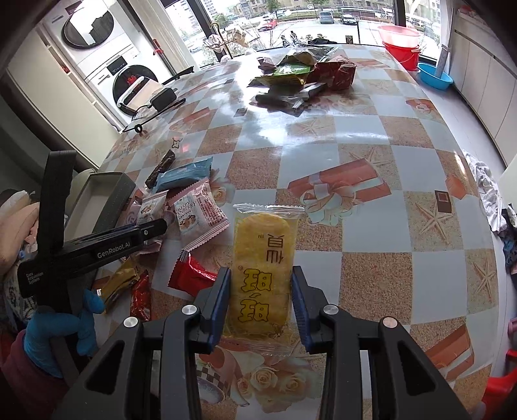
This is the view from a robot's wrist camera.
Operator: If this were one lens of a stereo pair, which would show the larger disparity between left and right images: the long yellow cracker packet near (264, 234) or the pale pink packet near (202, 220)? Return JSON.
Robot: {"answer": "the long yellow cracker packet"}
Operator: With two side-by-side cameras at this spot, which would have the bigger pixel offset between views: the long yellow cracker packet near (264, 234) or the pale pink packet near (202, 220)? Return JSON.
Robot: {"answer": "the long yellow cracker packet"}
